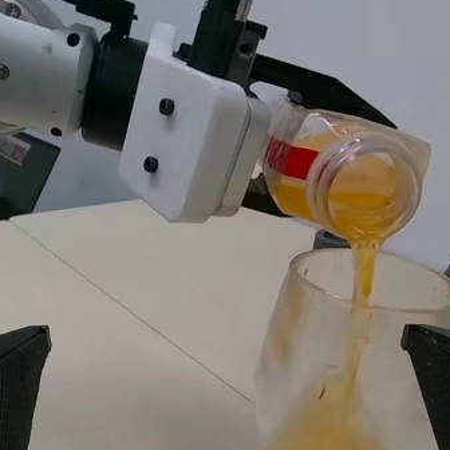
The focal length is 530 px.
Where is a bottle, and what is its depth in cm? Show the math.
Pixel: (343, 172)
Edges: (266, 157), (420, 196)
Size in the image = sqrt((420 - 266)**2 + (196 - 157)**2) = 159 px
Real size ~ 5.3 cm
Distance = focal length * real size / size in the image = 530 * 5.3 / 159 = 17.7 cm
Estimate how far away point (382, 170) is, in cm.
16.5
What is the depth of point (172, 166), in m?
0.177
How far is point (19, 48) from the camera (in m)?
0.202
